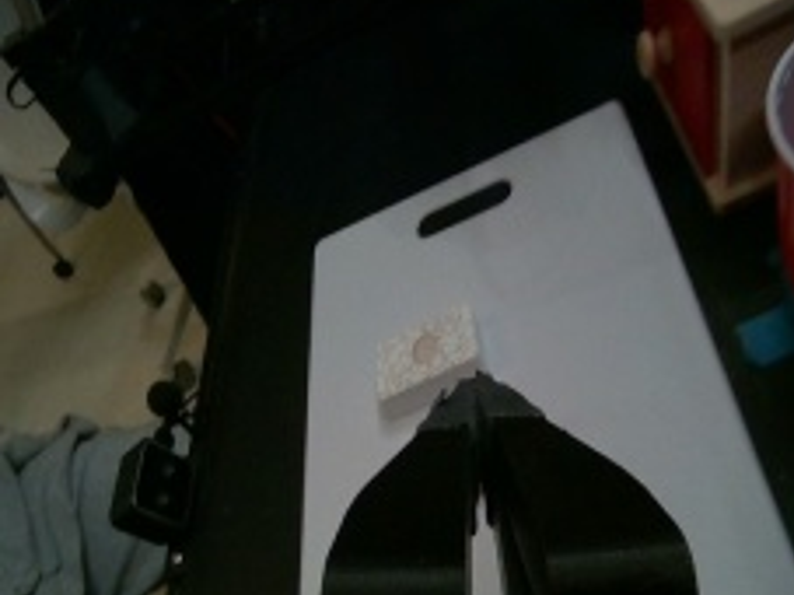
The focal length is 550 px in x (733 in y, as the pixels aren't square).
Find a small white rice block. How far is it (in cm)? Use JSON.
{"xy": [414, 365], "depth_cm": 37.6}
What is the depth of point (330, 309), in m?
0.470
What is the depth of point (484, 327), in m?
0.394
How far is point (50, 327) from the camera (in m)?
2.116
